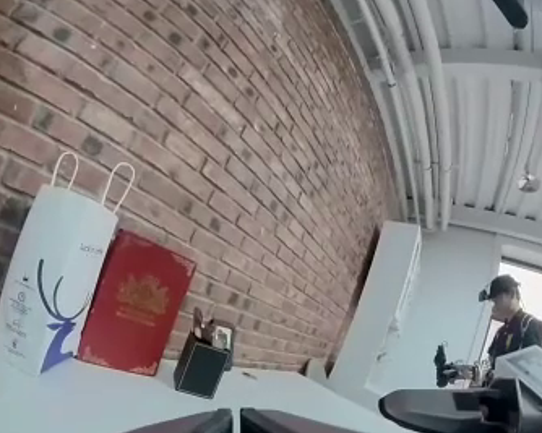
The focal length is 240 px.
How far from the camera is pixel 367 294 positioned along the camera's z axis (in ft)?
5.037

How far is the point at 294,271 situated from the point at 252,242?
0.975ft

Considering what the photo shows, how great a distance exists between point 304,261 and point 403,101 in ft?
4.289

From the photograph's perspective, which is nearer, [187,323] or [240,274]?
[187,323]

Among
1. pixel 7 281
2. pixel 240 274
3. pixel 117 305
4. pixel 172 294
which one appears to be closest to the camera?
pixel 7 281

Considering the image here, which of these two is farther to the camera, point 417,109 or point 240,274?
point 417,109

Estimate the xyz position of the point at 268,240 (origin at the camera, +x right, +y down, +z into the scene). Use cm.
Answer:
(-0.7, 8.2, 85.1)

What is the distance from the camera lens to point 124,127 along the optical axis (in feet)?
1.538

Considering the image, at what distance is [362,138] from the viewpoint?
1476mm

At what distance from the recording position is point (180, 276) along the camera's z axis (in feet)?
1.509

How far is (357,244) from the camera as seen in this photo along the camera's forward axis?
1554mm

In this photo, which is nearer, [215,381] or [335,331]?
[215,381]

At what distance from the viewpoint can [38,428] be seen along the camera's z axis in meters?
0.121

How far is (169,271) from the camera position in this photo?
1.466 ft

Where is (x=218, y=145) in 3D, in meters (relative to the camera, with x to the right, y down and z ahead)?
(-0.136, -0.195, 0.666)

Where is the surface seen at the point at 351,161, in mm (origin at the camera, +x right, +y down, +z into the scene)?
(427, -304, 1359)

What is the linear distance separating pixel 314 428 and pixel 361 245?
1634 millimetres

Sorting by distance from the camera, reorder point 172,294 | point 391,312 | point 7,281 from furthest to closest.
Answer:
1. point 391,312
2. point 172,294
3. point 7,281

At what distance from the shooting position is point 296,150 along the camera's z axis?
949 mm

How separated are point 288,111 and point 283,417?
942 mm

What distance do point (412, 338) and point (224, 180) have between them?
245.9 centimetres

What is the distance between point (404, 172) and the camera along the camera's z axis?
7.128 ft

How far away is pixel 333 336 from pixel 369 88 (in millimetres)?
1601
